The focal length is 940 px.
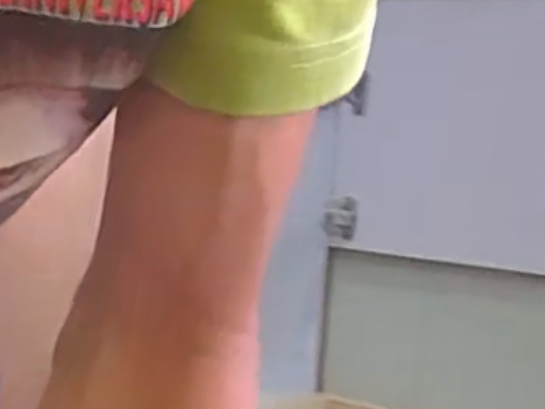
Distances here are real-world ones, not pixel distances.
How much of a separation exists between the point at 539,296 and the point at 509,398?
0.15 m

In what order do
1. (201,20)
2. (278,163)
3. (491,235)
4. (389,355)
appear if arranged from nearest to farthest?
1. (201,20)
2. (278,163)
3. (491,235)
4. (389,355)

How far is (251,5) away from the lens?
0.879 feet

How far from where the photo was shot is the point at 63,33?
0.828ft

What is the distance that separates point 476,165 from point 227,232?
988 millimetres

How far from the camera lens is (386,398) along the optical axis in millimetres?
1405

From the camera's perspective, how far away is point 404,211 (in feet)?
4.26

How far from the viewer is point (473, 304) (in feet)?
4.36

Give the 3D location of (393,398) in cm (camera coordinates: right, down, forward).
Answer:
(18.1, 29.1, 140.0)

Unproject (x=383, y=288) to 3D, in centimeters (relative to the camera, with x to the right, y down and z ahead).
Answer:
(17.2, 13.0, 145.1)

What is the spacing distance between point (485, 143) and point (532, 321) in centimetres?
24.8

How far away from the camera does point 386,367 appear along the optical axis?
1.42 metres

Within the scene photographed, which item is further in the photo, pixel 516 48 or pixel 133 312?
pixel 516 48

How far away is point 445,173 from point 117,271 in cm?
99.3

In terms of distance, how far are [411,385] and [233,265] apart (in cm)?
110.7

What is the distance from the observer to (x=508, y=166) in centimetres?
125.4

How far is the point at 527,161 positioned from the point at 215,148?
3.320 feet

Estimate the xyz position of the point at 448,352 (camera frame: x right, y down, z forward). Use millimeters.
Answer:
(255, 214, 1342)

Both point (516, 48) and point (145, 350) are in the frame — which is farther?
point (516, 48)

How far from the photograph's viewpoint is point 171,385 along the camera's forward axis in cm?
31.3

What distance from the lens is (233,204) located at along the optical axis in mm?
304

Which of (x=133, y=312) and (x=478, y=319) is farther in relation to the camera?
(x=478, y=319)

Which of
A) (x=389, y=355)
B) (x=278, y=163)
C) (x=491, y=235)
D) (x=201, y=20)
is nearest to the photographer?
(x=201, y=20)
